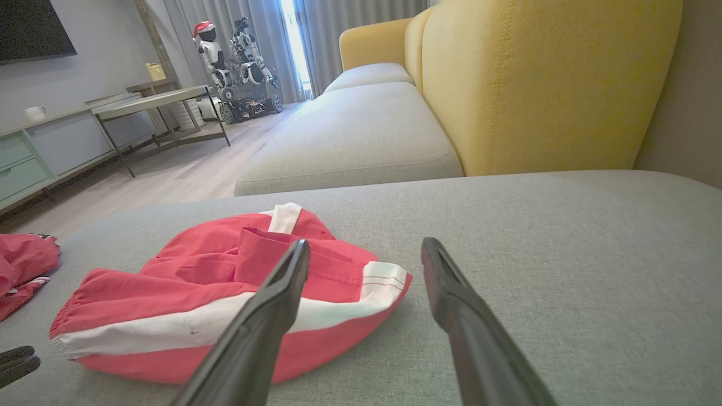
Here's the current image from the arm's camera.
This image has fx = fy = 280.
Seen from the camera, the spot at pixel (332, 21) lies at a depth of one hundred twenty-five inches.
The estimated depth of the spot at pixel (62, 54) from the camera is seventy-nine inches.
Measured from the camera, the spot at pixel (190, 175) is seventy-two inches away.
Between the spot at pixel (552, 349) and the spot at pixel (518, 48), the one lying at greater depth is the spot at pixel (518, 48).
The Euclidean distance from the spot at pixel (190, 175) to the spot at pixel (580, 146) measures eighty inches.
The spot at pixel (580, 146) has a depth from the camera of twenty inches.
As far as I can tell, the spot at pixel (364, 283) is nine inches from the camera.
In the real scene, the spot at pixel (364, 283) and the spot at pixel (332, 21) are separated by one hundred fifty-one inches, point to point.
